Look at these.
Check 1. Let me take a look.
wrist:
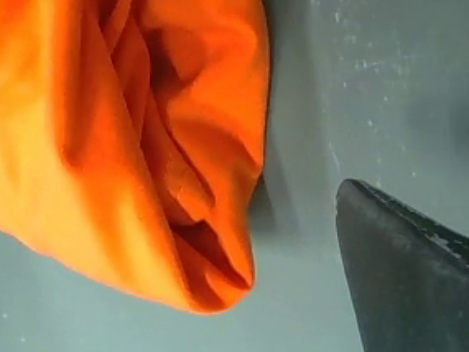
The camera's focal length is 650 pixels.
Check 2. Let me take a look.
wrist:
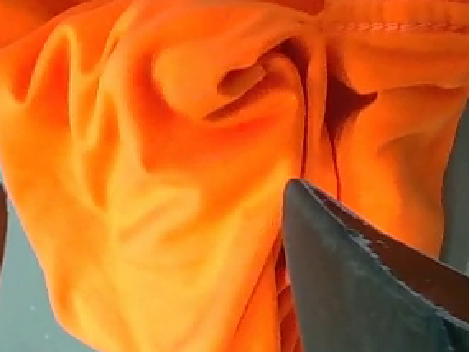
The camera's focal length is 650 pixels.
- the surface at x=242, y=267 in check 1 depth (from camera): 19.8 centimetres
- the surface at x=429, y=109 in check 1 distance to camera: 15.9 centimetres
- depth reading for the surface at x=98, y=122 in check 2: 18.7 centimetres
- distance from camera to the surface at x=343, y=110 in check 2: 17.2 centimetres
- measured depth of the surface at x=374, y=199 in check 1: 13.3 centimetres
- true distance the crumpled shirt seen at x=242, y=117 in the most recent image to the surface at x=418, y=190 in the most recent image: 5.1 centimetres
